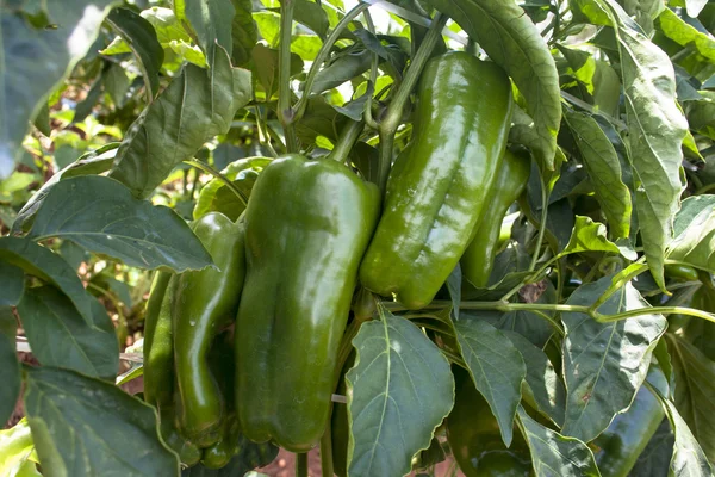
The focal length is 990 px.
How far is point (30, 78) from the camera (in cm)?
33.0
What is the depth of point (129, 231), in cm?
45.4
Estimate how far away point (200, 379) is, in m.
0.496
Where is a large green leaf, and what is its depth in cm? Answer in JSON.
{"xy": [119, 225], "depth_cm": 45.5}
